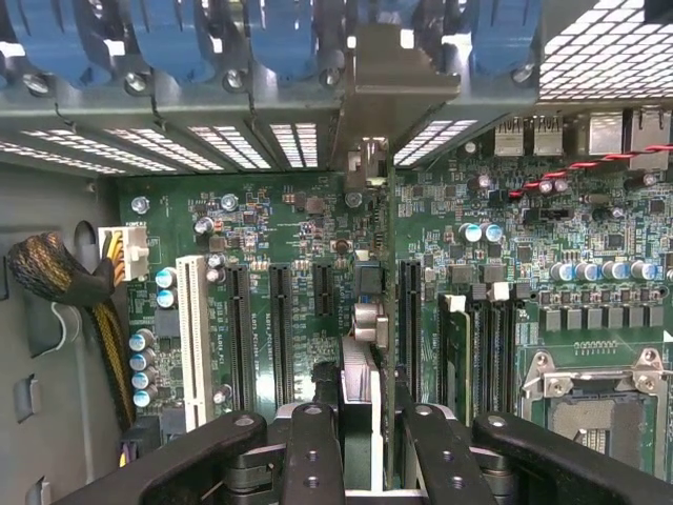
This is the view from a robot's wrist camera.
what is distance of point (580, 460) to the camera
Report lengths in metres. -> Point (580, 460) sits about 0.084 metres away.
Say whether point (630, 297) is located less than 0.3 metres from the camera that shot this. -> Yes.
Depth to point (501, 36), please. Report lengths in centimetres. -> The camera is 7.7 centimetres from point (501, 36).
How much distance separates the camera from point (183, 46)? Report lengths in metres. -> Approximately 0.075 metres.
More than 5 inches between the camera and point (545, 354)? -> Yes.
